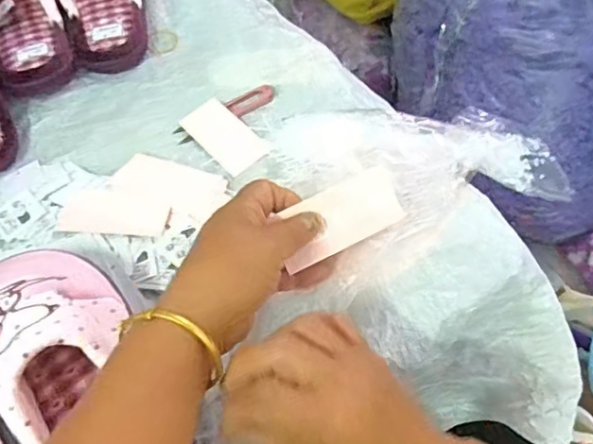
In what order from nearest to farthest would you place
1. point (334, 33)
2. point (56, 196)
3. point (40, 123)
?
point (56, 196) < point (40, 123) < point (334, 33)

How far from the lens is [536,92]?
0.836 meters

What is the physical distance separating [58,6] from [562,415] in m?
0.675

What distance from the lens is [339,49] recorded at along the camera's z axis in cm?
112.8

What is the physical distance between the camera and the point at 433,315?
1.415 feet

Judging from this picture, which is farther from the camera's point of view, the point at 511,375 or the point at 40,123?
the point at 40,123

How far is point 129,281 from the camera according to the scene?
1.507 feet

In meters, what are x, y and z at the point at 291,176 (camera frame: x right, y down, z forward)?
(-0.004, -0.039, 0.482)

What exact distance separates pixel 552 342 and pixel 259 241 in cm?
31.5

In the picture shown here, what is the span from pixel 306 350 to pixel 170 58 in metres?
0.415

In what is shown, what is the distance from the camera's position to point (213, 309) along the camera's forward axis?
1.036ft

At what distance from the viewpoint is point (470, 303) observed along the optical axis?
440 mm

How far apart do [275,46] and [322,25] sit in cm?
59.3

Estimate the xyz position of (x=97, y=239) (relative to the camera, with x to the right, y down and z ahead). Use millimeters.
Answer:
(-165, 15, 485)

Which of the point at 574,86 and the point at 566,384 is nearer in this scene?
the point at 566,384

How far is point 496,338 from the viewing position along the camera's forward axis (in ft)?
1.614

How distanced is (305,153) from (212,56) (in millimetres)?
189

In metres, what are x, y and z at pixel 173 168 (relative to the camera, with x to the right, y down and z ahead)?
(-0.112, -0.049, 0.527)

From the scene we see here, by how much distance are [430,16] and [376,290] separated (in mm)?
636

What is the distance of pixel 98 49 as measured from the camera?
23.65 inches

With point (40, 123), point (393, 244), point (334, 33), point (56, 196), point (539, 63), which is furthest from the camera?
point (334, 33)

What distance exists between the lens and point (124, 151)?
0.551 meters
